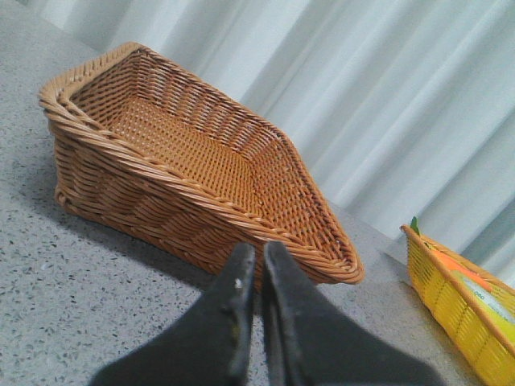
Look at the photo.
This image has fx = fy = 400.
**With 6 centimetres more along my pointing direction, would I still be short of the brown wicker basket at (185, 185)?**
Yes

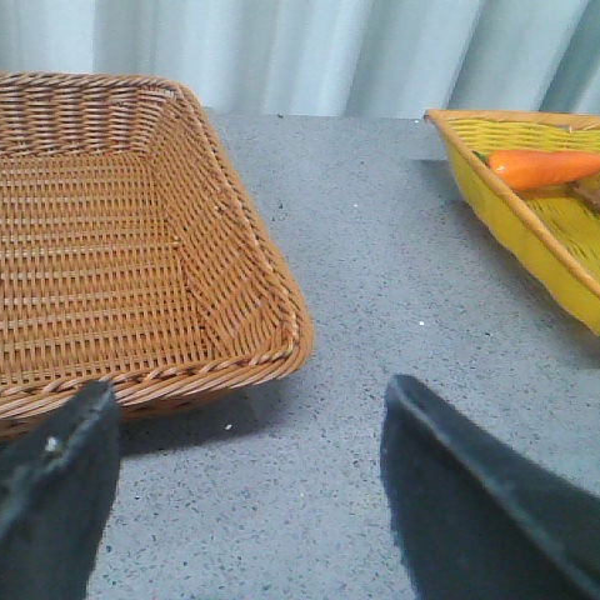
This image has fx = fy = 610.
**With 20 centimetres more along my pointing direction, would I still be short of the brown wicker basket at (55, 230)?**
Yes

